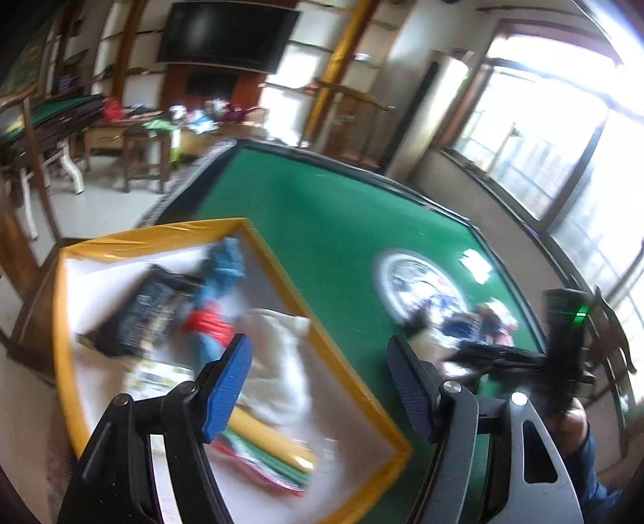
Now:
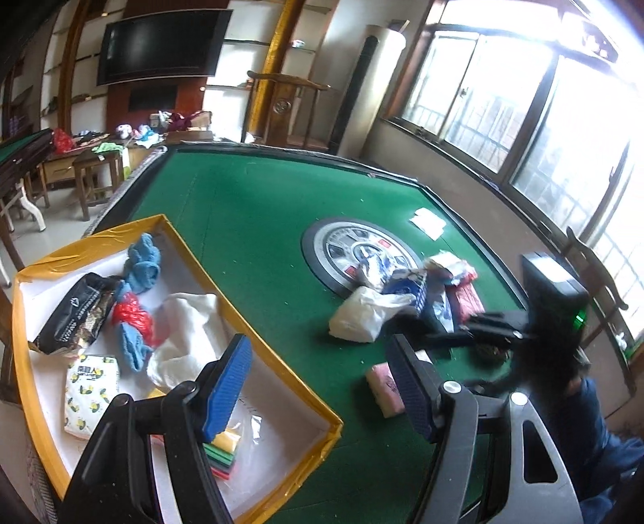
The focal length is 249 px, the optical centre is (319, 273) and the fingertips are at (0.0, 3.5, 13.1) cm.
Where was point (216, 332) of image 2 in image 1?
[303, 356]
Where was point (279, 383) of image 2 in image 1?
[352, 408]
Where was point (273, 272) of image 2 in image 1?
[344, 297]
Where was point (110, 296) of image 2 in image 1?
[183, 298]
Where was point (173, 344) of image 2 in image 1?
[261, 364]
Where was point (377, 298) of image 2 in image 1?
[442, 339]
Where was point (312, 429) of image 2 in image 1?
[377, 452]
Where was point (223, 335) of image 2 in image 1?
[307, 359]
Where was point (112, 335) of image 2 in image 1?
[186, 344]
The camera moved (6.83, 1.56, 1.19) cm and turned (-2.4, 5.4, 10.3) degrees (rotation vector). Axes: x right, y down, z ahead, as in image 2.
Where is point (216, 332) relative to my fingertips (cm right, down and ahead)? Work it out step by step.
In image 1: (303, 356)
Lens distortion: too large to triangulate
Depth by eye ≈ 20.4 cm
Right of the camera ≈ -9.1 cm
Down from the camera ≈ 5.3 cm
Offset = (right, down, depth) - fingertips = (-9.1, 5.3, 20.4) - (0.0, 3.5, 13.1) = (-9.1, 1.8, 7.3) cm
Would closing now pinch that exact spot? no
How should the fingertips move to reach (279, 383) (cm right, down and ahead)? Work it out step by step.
In image 1: (352, 408)
Lens distortion: too large to triangulate
Depth by eye ≈ 19.8 cm
Right of the camera ≈ -3.5 cm
Down from the camera ≈ 9.6 cm
Offset = (right, down, depth) - fingertips = (-3.5, 9.6, 19.8) - (0.0, 3.5, 13.1) = (-3.5, 6.1, 6.7) cm
Would closing now pinch that exact spot? no
